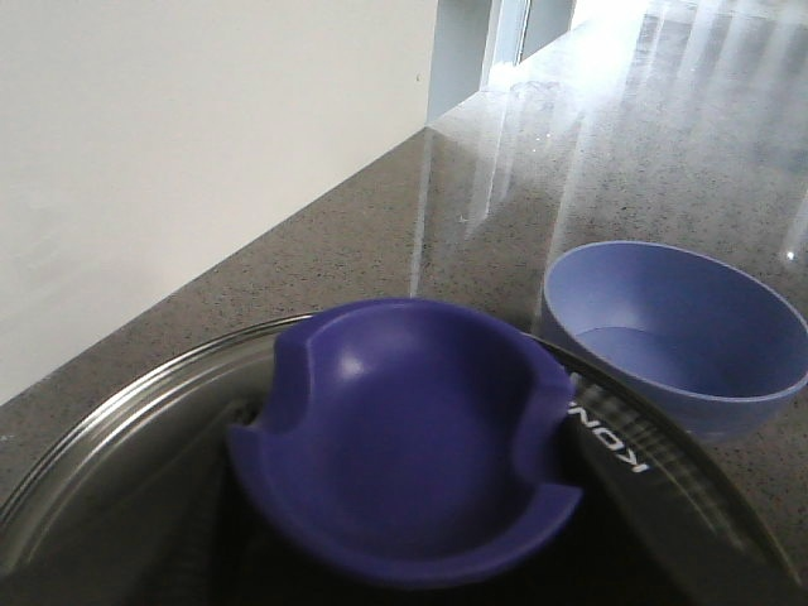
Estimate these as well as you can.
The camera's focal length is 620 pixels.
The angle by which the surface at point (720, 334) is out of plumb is 31 degrees.
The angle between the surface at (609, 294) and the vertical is 27 degrees.
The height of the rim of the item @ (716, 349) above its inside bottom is 53 mm.
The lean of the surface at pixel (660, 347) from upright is 89 degrees.
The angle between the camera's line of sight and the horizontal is 37 degrees.
